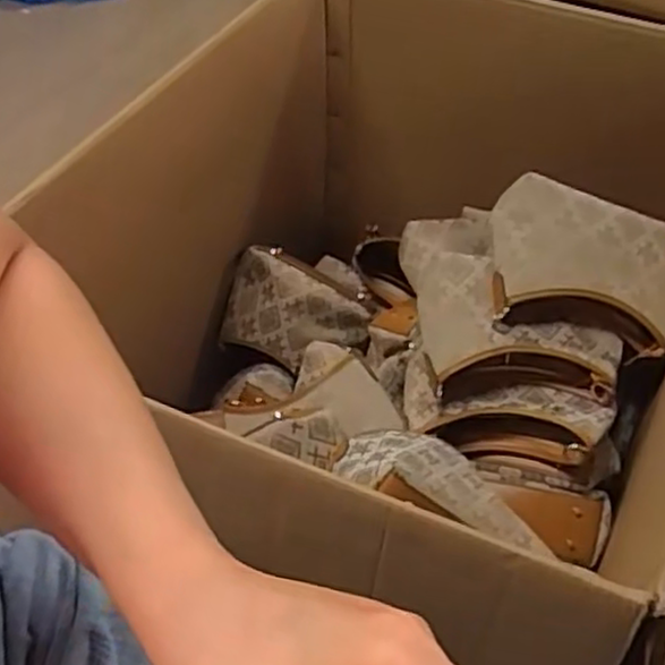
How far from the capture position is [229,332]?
3.652 feet

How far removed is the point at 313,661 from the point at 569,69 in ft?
3.141

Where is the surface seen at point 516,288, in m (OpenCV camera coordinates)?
(0.185, -0.045, 0.793)

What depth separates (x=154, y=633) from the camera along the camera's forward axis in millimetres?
253

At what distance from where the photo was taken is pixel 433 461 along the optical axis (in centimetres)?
65.2

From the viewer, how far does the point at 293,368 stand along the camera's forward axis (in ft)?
3.516

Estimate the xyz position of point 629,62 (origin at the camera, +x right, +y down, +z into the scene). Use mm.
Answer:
(368, -335, 969)

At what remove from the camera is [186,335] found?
1.157m

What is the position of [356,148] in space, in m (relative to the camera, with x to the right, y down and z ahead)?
(0.038, -0.290, 1.249)

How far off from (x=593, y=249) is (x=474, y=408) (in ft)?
0.666

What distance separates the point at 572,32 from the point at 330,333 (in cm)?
49.0

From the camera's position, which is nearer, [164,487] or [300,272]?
[164,487]

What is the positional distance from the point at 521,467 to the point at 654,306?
8.76 inches

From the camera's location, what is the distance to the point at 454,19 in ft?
3.444

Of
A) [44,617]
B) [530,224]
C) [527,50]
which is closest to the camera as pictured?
[44,617]

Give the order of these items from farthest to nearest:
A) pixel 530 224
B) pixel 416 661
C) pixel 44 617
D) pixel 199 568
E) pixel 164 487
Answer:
pixel 530 224 > pixel 44 617 > pixel 164 487 > pixel 199 568 > pixel 416 661

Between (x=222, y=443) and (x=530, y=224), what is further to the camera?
(x=530, y=224)

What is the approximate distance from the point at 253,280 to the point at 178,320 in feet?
0.494

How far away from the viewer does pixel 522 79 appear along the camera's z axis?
42.31 inches

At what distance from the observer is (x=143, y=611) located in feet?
0.850

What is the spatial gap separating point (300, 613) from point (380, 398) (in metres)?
0.593

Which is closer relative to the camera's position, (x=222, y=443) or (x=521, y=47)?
(x=222, y=443)

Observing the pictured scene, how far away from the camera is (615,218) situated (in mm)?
820
